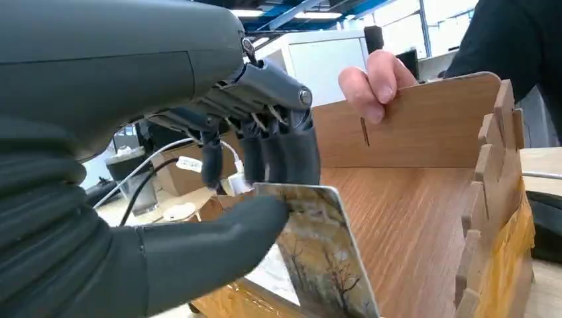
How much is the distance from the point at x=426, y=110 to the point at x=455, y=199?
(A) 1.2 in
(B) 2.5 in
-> (B)
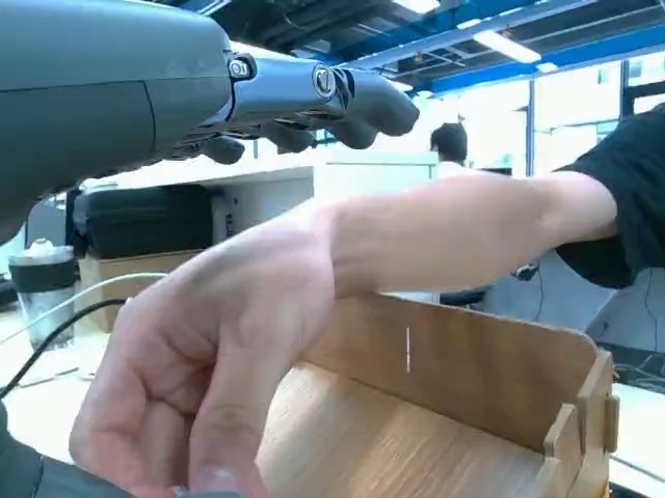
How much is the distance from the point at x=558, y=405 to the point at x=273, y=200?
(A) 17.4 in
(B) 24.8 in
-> (B)
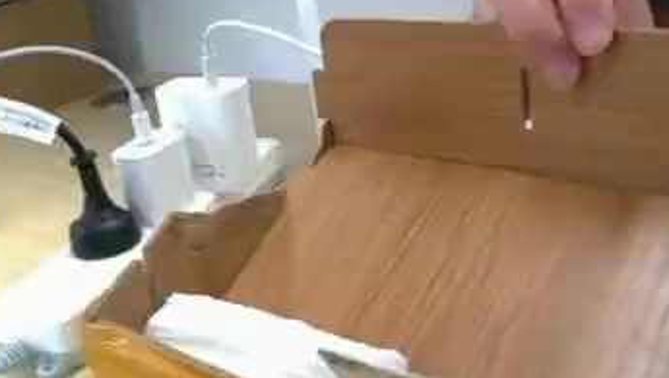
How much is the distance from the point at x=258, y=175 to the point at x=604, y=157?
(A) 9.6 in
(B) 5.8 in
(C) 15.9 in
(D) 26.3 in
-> (A)
